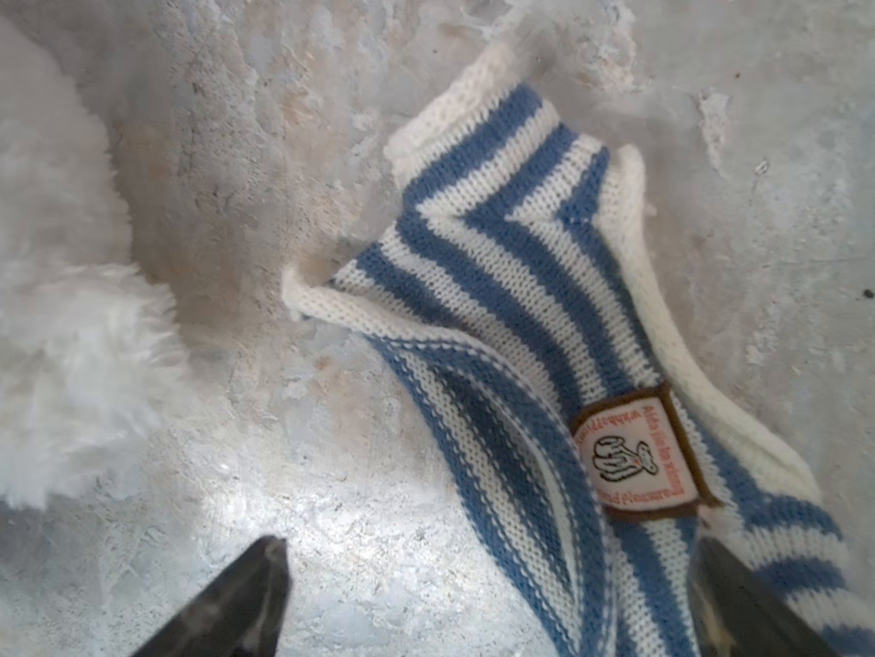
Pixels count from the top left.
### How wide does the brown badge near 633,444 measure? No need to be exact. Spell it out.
twenty-eight millimetres

